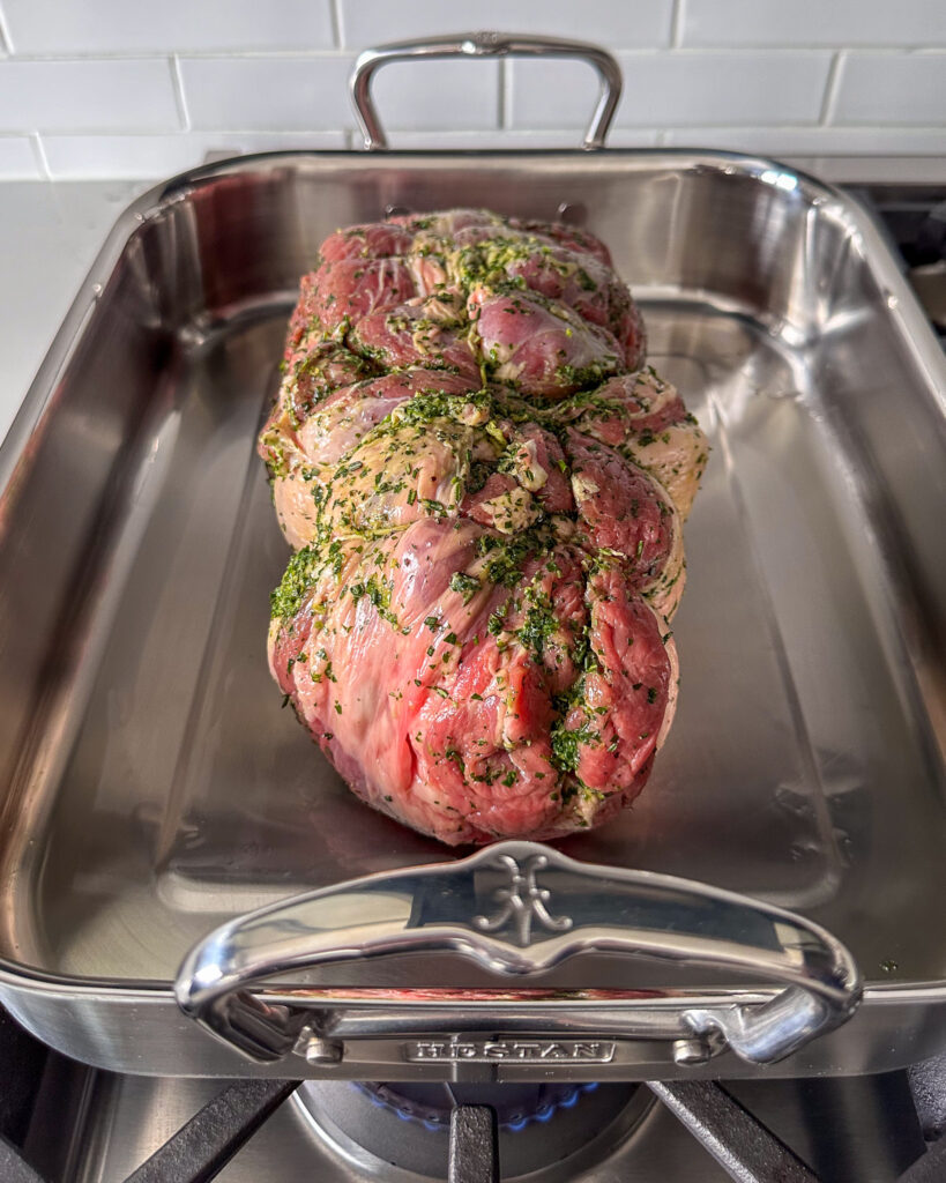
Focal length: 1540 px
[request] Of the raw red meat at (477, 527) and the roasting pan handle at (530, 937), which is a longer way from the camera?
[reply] The raw red meat
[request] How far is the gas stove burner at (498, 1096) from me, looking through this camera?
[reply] 0.521 metres
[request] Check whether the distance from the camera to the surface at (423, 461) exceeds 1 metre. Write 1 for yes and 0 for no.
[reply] 0
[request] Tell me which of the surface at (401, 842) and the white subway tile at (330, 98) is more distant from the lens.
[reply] The white subway tile at (330, 98)
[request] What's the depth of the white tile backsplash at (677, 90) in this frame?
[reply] 0.832 metres
